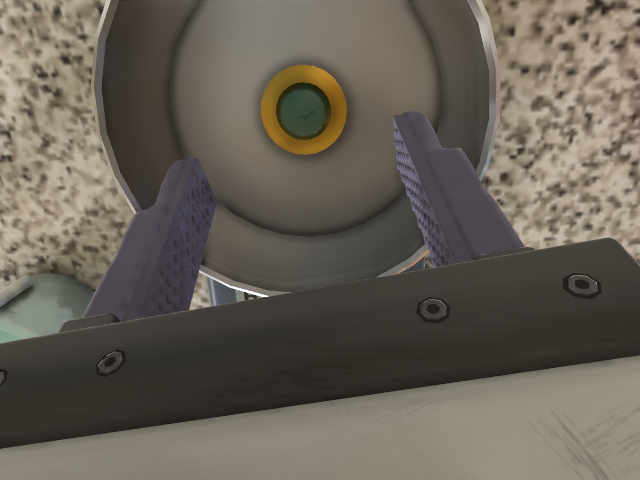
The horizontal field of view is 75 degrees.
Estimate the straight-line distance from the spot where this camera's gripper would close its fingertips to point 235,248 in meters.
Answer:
0.08

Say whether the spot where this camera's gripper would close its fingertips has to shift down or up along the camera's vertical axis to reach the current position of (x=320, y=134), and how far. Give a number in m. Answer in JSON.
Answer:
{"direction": "up", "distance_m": 0.026}

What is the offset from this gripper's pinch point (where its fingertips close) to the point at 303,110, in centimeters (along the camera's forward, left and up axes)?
(5.1, 0.1, 3.4)

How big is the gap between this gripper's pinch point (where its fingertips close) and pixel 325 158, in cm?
7.8

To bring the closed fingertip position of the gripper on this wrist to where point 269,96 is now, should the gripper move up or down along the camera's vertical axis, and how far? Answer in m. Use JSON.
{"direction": "up", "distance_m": 0.043}

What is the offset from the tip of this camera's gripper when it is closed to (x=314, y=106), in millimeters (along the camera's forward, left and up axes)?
(51, -5, 36)

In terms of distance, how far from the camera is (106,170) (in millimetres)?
277

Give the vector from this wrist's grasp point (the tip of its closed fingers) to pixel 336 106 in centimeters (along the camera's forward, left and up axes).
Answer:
(5.9, -1.6, 3.9)

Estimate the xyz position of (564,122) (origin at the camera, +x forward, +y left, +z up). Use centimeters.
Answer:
(25.7, -15.1, 7.3)

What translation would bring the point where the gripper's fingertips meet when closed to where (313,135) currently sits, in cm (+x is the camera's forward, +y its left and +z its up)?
(6.1, -0.4, 2.5)

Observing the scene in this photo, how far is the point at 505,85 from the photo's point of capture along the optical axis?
0.819 feet

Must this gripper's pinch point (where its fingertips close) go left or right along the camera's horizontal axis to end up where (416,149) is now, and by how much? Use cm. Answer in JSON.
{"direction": "right", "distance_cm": 3.5}

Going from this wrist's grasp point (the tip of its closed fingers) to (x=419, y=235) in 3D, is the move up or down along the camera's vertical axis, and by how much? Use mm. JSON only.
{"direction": "down", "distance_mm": 27}

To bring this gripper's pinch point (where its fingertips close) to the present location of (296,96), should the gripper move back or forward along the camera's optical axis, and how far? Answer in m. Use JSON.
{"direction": "forward", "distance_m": 0.050}

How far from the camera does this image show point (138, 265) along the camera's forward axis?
10.4 centimetres

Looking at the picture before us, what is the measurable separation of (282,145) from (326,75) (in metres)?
0.04

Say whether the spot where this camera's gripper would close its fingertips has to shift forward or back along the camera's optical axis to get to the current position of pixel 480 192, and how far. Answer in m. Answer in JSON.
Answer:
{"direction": "back", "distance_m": 0.051}

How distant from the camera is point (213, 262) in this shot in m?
0.19

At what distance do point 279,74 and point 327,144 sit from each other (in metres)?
0.04

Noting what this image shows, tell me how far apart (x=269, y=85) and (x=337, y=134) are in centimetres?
4.2
